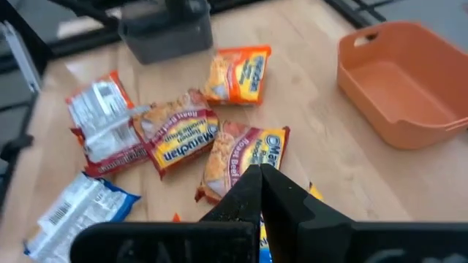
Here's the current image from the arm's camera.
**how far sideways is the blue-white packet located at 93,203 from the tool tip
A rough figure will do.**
21 cm to the left

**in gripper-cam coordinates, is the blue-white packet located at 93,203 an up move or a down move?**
down

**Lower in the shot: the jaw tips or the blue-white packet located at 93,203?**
the blue-white packet located at 93,203

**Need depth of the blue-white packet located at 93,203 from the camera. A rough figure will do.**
32 cm

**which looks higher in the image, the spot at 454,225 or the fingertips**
the fingertips

